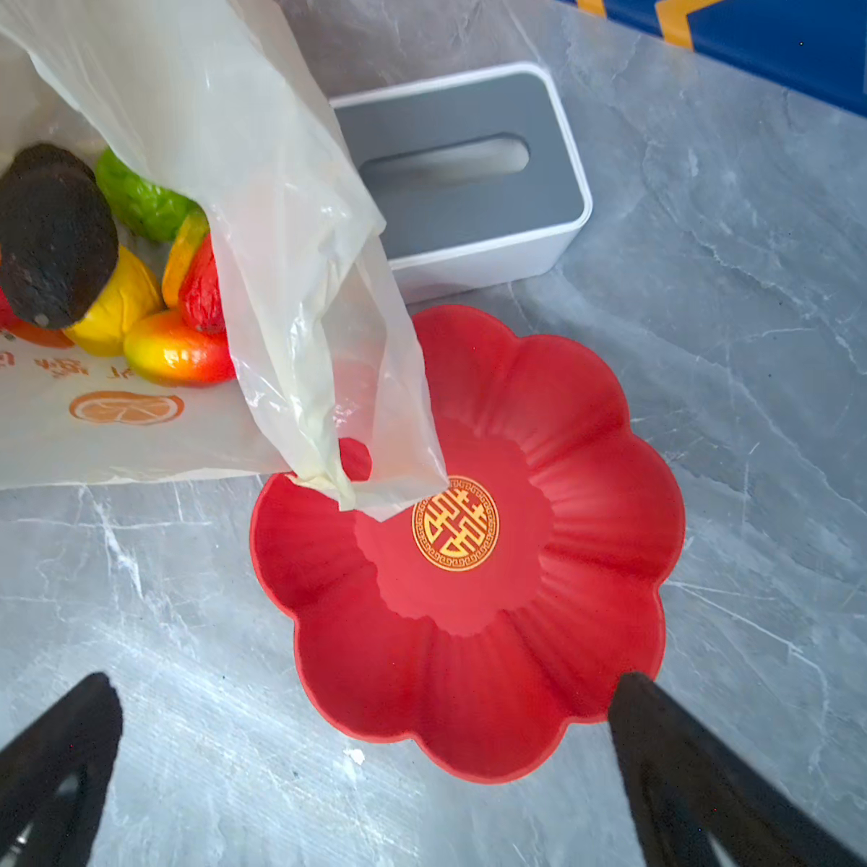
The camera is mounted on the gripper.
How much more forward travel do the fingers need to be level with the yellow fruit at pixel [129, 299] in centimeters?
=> 21.8 centimetres
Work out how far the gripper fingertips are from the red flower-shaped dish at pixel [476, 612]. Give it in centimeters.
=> 25.2 centimetres
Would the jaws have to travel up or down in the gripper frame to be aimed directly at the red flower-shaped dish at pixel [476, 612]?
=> down
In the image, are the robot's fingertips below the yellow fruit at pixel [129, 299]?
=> yes
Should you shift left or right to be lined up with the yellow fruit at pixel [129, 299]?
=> left
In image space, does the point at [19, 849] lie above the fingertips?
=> no
